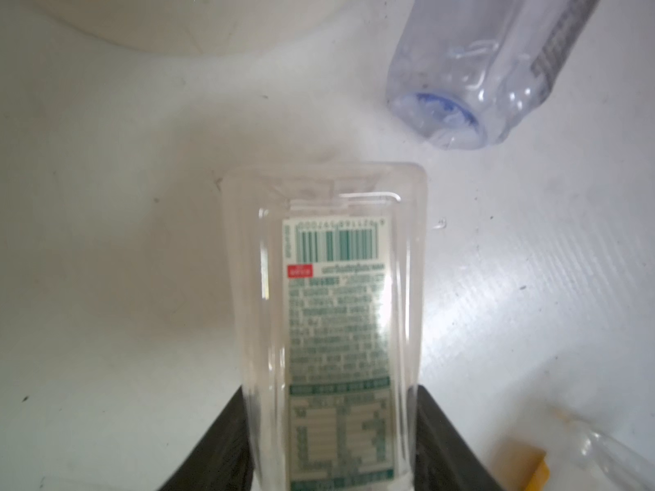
1. i need the depth for the spot at (500, 298)
Give it in mm. Roughly is fine. Number only.
135
2. How far from the spot at (637, 57) is the spot at (202, 385)? Give it in mm. Roughly is fine. Number only.
249
3. Which object, the spot at (134, 23) or the spot at (202, 385), has more distance to the camera?
spot at (202, 385)
4. Depth of the spot at (183, 379) from the viewer? Give it in mm. Roughly is fine. Number only.
135
